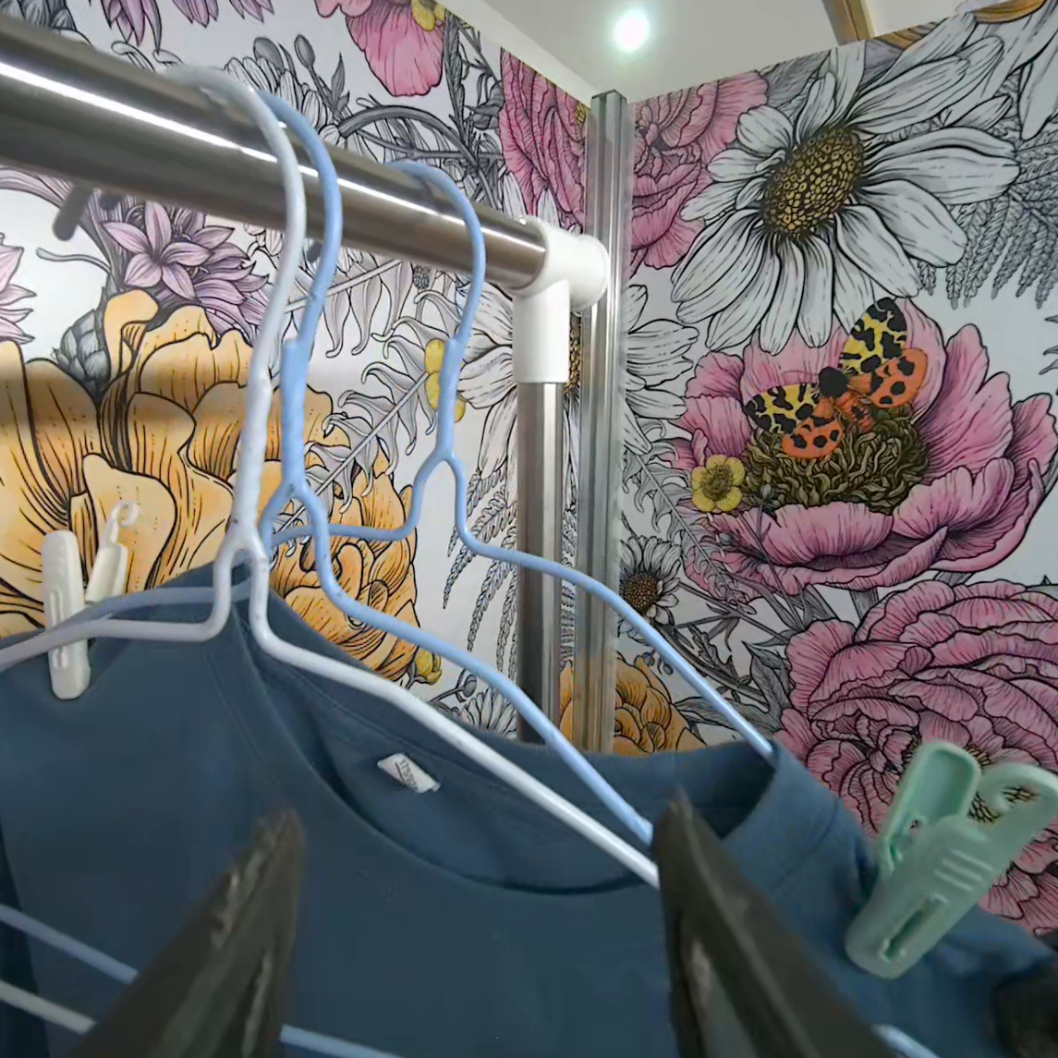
Does the pale clothespin seen at x=113, y=555 miss out on being the more distant of it and the mint green clothespin seen at x=944, y=856 from the lens?
No.

In a top-to-bottom list of what's in the photo, would the mint green clothespin seen at x=944, y=856 be placed ahead of the pale clothespin seen at x=113, y=555?
No.

Which side of the mint green clothespin seen at x=944, y=856, left or right in the image, would need padding to protect it from a sideways knock against the pale clothespin seen at x=113, y=555?
Left.

To crop away whatever lies beyond the mint green clothespin seen at x=944, y=856, on the side opposite the pale clothespin seen at x=113, y=555, which edge of the image would you trim, left or right?
Right.

